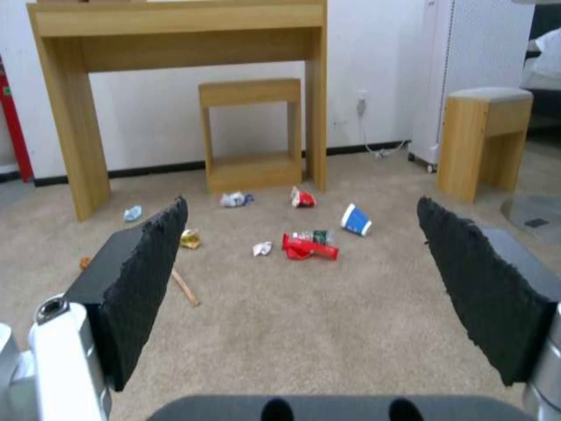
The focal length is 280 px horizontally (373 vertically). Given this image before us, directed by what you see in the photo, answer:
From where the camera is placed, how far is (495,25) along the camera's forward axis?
1624mm

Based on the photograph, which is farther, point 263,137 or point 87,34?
point 263,137

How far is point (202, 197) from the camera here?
5.375 ft

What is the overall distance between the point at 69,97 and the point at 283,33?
3.891 ft

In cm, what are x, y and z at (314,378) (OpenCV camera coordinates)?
(8.0, 30.6, 67.7)

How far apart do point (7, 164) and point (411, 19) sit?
3101mm

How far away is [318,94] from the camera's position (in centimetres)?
152.5

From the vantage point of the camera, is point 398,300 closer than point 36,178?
Yes

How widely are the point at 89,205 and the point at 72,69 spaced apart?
0.537 m

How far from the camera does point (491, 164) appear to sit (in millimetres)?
1591

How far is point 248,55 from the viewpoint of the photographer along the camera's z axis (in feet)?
5.620

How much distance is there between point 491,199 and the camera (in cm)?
144.1

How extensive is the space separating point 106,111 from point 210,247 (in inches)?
52.06

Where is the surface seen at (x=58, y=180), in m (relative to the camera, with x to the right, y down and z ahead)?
(-1.575, -0.150, 1.956)

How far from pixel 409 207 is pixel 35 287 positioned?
1610mm

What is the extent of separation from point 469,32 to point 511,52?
0.318 meters

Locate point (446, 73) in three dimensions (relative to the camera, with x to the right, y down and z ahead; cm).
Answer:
(97.7, -60.2, 165.0)

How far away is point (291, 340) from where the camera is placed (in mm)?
770

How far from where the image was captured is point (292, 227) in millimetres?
1296

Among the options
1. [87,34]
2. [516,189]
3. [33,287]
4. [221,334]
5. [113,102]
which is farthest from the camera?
[113,102]

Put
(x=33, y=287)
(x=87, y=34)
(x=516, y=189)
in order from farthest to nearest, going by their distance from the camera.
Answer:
1. (x=516, y=189)
2. (x=87, y=34)
3. (x=33, y=287)

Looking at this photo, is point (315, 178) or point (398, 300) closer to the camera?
point (398, 300)

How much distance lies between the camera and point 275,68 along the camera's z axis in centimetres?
202.7
